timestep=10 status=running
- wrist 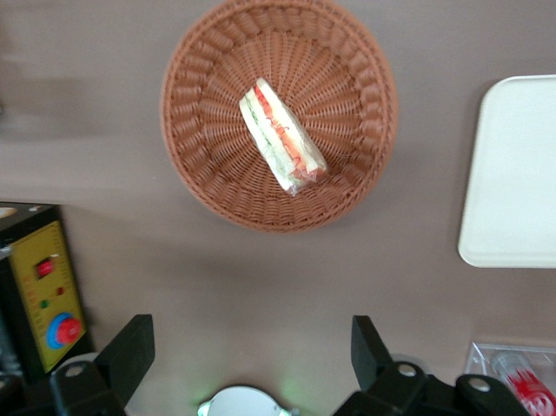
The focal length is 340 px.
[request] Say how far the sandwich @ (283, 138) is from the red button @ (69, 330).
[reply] About 49cm
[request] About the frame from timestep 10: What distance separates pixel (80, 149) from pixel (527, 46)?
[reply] About 62cm
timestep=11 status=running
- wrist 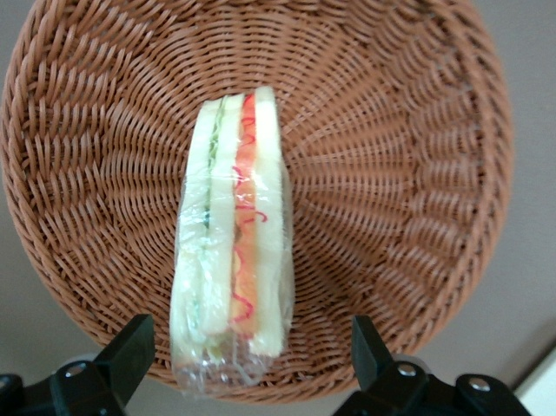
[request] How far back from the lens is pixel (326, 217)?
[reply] About 23cm
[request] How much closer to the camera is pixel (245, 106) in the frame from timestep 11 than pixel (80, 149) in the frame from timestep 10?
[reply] 32cm
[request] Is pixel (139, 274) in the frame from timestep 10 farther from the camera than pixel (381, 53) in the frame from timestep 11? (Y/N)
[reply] Y
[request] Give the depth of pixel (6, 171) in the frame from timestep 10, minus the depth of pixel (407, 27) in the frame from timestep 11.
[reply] 36cm
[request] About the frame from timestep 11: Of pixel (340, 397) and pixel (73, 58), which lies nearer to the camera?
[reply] Pixel (73, 58)
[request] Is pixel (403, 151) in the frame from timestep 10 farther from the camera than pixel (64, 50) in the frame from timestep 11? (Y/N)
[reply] Y
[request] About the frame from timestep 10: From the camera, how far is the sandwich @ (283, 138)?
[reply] About 38cm
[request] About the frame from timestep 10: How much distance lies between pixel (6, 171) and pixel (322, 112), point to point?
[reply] About 51cm
